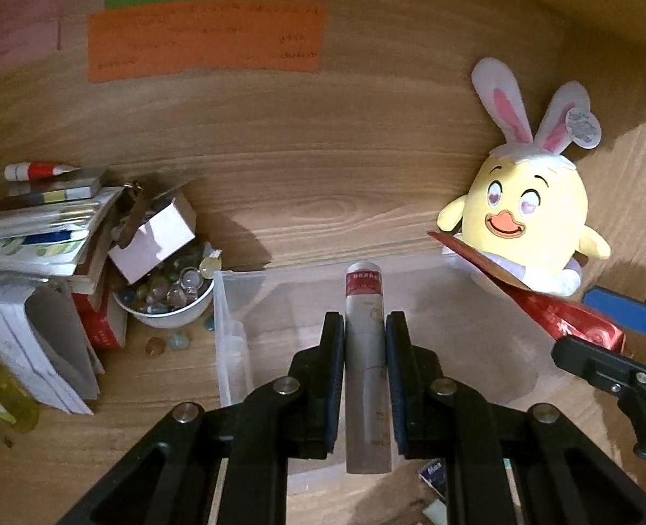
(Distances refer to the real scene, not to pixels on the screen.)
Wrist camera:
From the point at (536,245) to the point at (575,194) it is seventy-four millimetres.
Of the point at (424,335) and the point at (208,60), the shallower in depth is the point at (208,60).
Looking at the point at (368,321) and the point at (450,379), the camera sits closer to the point at (450,379).
